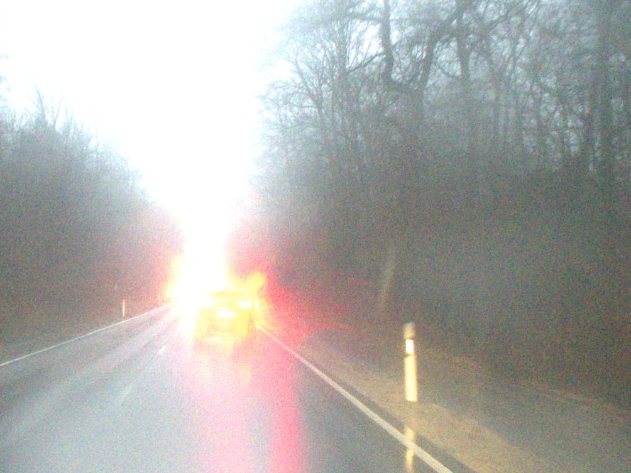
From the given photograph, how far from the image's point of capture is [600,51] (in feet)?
68.6

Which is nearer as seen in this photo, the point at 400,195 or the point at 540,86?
the point at 540,86

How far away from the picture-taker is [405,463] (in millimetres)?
14349

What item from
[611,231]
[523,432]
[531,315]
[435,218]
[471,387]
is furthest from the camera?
[435,218]

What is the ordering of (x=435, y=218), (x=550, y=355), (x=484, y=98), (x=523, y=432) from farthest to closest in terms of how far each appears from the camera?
(x=435, y=218) → (x=484, y=98) → (x=550, y=355) → (x=523, y=432)

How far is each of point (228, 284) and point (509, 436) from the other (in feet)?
54.6

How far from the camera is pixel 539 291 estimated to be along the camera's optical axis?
98.0 ft

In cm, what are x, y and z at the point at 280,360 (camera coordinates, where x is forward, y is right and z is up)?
(2763, -95, -325)

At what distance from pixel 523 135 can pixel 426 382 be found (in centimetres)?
1845

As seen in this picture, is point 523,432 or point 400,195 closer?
point 523,432

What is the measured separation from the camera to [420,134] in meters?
39.4

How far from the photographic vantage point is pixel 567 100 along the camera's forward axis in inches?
1356

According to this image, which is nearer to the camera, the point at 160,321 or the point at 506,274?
the point at 160,321

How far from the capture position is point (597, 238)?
1367 inches

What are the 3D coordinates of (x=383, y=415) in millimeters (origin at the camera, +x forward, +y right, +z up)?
(12827, 859, -2156)

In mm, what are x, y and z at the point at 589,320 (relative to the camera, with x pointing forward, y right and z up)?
(29016, 7692, -2264)

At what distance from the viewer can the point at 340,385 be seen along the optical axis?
17.1 m

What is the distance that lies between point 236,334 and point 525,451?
58.1 ft

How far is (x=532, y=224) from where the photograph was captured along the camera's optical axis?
110ft

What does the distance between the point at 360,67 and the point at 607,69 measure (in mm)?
18492

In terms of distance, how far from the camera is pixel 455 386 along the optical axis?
14.3 m

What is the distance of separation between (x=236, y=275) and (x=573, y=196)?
14.9 metres

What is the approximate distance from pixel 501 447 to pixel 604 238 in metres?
25.7
